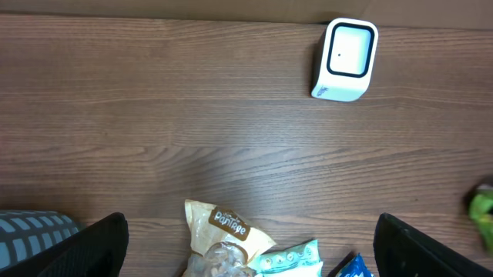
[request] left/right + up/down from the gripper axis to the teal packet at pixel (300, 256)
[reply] right: 9 centimetres and down: 28 centimetres
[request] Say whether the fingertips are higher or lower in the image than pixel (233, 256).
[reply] higher
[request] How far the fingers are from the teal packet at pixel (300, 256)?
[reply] 36 centimetres
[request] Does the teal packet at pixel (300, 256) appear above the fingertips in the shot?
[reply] no
